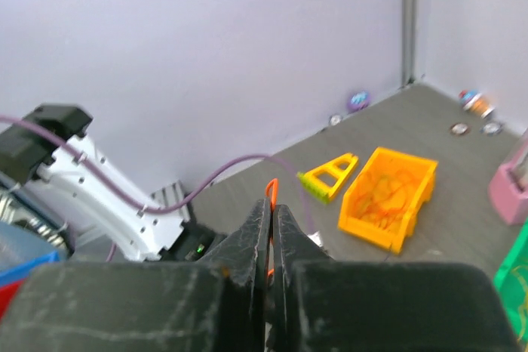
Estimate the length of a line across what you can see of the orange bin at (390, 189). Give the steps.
Actual size ≈ 12.2 cm
Edges: (355, 181), (418, 208)
Size in pixels = sqrt((418 - 355)^2 + (208 - 181)^2) = 69 px
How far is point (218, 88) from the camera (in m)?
0.769
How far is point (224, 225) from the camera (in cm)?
72.7
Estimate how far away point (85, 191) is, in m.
0.381
